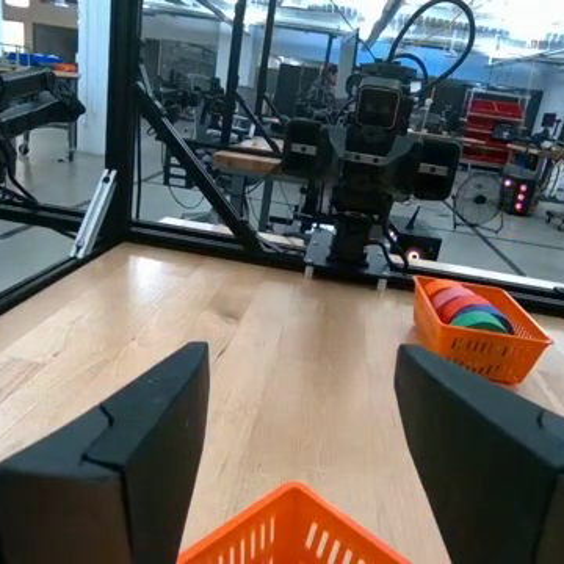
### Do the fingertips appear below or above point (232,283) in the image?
below

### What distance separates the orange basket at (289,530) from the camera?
25.6 centimeters

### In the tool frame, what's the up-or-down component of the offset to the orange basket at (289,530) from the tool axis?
15.2 centimeters down

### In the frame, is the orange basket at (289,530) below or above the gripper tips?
below

